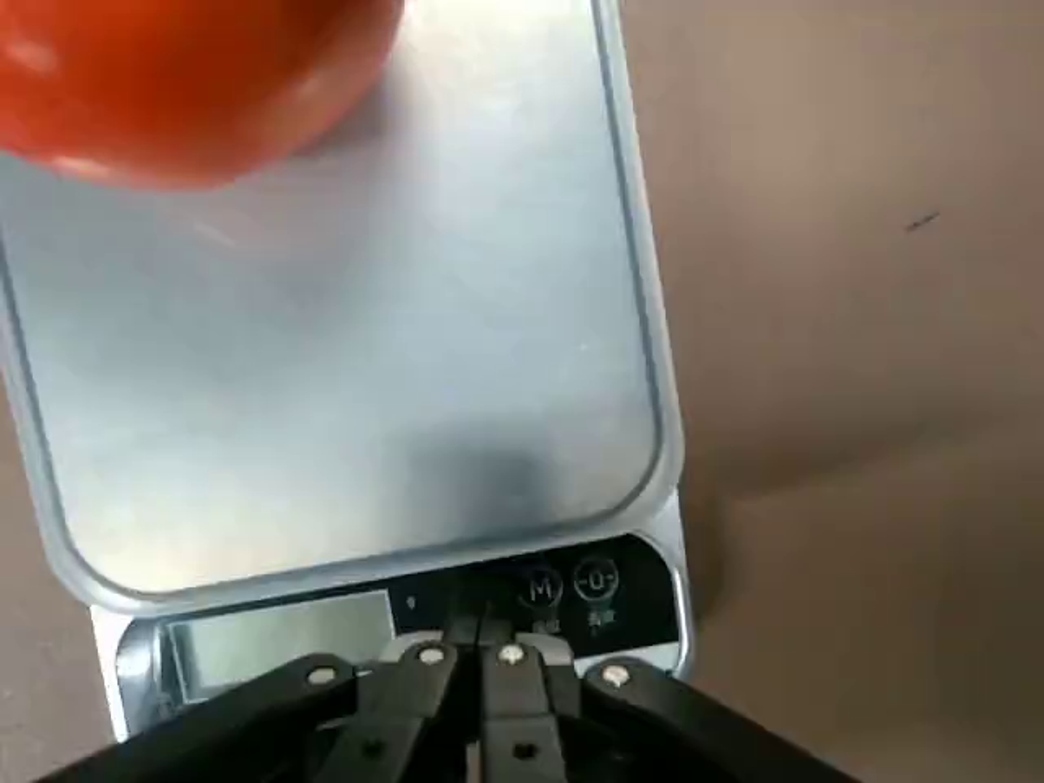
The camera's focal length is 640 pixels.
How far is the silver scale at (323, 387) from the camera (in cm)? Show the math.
Physical size ≈ 14.3 cm
Opposite edges: (12, 399), (663, 324)
Size in the image = sqrt((663 - 12)^2 + (399 - 324)^2) = 655 px
Depth = focal length * physical size / size in the image = 640 * 14.3 / 655 = 14.0 cm
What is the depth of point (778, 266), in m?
0.185
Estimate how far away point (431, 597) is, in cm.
16.1
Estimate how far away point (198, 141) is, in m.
0.098
